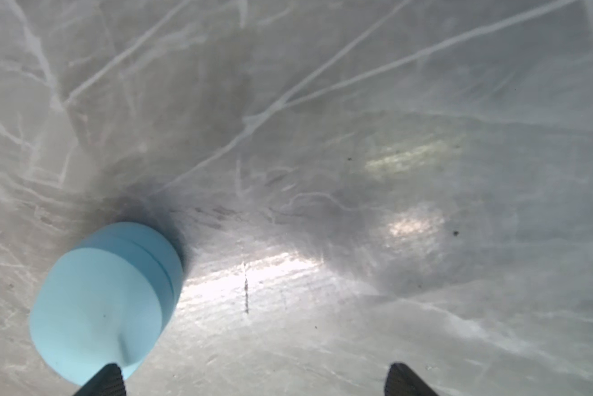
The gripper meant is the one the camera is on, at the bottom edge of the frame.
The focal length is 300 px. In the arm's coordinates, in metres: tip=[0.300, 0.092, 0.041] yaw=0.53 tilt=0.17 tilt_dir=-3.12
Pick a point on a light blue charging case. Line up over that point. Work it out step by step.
Light blue charging case: at (109, 294)
Where the gripper would land: (262, 311)
Offset right in the image ≈ -0.044 m
Offset up in the image ≈ 0.024 m
Image right, in the arm's axes = (cos(yaw), sin(yaw)) = (cos(0.53), sin(0.53)) = (0.863, 0.506)
Image up, in the arm's axes = (-sin(yaw), cos(yaw)) = (-0.506, 0.863)
Move = offset right × image right + offset up × image up = -0.044 × (0.863, 0.506) + 0.024 × (-0.506, 0.863) = (-0.050, -0.002) m
Target = tip + move = (0.300, 0.092) + (-0.050, -0.002) = (0.250, 0.090) m
Length of the move = √((-0.050)² + (-0.002)²) = 0.050 m
Lined up already (within 0.02 m)? 0.050 ≥ 0.02, so no
